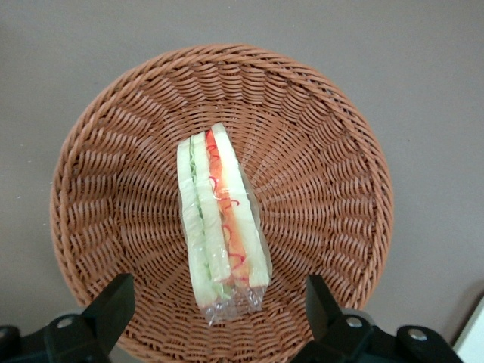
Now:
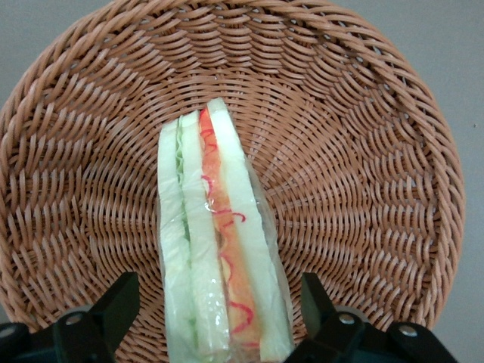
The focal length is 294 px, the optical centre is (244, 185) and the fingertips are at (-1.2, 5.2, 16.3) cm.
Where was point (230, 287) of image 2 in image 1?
[230, 245]
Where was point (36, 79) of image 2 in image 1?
[95, 111]
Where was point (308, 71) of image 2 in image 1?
[283, 103]
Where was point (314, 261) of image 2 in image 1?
[291, 242]
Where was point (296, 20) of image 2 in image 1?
[272, 71]
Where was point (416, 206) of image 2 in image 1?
[362, 199]
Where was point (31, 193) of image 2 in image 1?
[83, 192]
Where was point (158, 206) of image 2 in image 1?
[175, 200]
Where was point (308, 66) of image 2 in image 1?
[282, 100]
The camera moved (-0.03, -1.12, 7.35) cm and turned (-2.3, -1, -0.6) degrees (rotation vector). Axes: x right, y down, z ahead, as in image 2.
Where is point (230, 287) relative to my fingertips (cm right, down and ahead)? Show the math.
In image 1: (230, 245)
Lens distortion: small
Without the rotation = (230, 245) rotated by (2.3, 1, 0.6) degrees = (235, 233)
Shift in y = 233 − 287 = -54 px
Pixels from centre = 233 − 185 = 48 px
Depth = (focal length × move down − pixels from centre × move ahead) ÷ shift = (294 × (-1.12) − 48 × 7.35) ÷ (-54) = (-329.28 − 352.8) ÷ (-54) = -682.08 ÷ (-54) = 12.6 cm
Right of the camera = (x − centre x) × depth ÷ focal length = (230 − 244) × 12.6 ÷ 294 = -0.6 cm
Down from the camera = (y − centre y) × depth ÷ focal length = (287 − 185) × 12.6 ÷ 294 = 4.4 cm
From the fingertips = (right, down, depth) − fingertips = (-0.6, 4.4, 12.6) − (-1.2, 5.2, 16.3) = (0.6, -0.8, -3.7) cm
Between the fingers? maybe
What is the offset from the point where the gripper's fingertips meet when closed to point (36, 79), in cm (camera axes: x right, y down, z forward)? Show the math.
In image 1: (95, 111)
Lens distortion: small
Without the rotation = (95, 111) rotated by (2.3, 1, 0.6) degrees = (101, 97)
Shift in x = 101 − 36 = 65 px
Pixels from centre = 101 − 244 = -143 px
Depth = (focal length × move right − pixels from centre × move ahead) ÷ shift = (294 × (-0.03) − (-143) × 7.35) ÷ 65 = (-8.82 − (-1051.05)) ÷ 65 = 1042.23 ÷ 65 = 16.0 cm
Right of the camera = (x − centre x) × depth ÷ focal length = (36 − 244) × 16.0 ÷ 294 = -11.3 cm
Down from the camera = (y − centre y) × depth ÷ focal length = (79 − 185) × 16.0 ÷ 294 = -5.8 cm
From the fingertips = (right, down, depth) − fingertips = (-11.3, -5.8, 16.0) − (-1.2, 5.2, 16.3) = (-10.1, -11.0, -0.3) cm
Between the fingers? no
